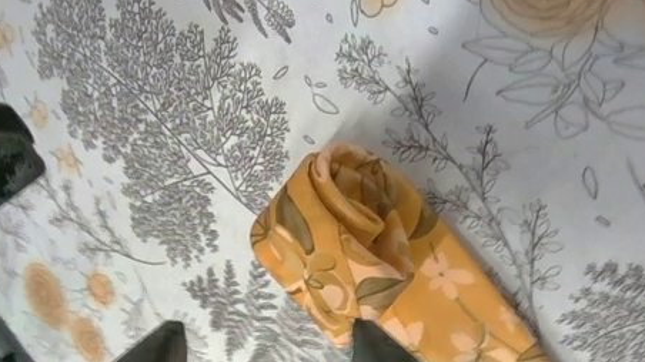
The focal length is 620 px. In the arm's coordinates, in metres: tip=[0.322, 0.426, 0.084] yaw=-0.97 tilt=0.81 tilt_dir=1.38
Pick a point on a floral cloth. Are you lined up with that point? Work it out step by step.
Floral cloth: pixel (356, 247)
Going straight down, the gripper lands at: (357, 278)
Error right in the picture ≈ -0.001 m
Error up in the picture ≈ 0.009 m
Picture right, in the arm's axes = (cos(yaw), sin(yaw)) = (cos(-0.97), sin(-0.97)) = (0.565, -0.825)
Picture up, in the arm's axes = (-sin(yaw), cos(yaw)) = (0.825, 0.565)
Move = error right × picture right + error up × picture up = -0.001 × (0.565, -0.825) + 0.009 × (0.825, 0.565) = (0.007, 0.006) m
Target = tip + move = (0.322, 0.426) + (0.007, 0.006) = (0.329, 0.432) m
Length of the move = √(0.007² + 0.006²) = 0.009 m
Lined up (within 0.02 m)? 0.009 < 0.02, so yes
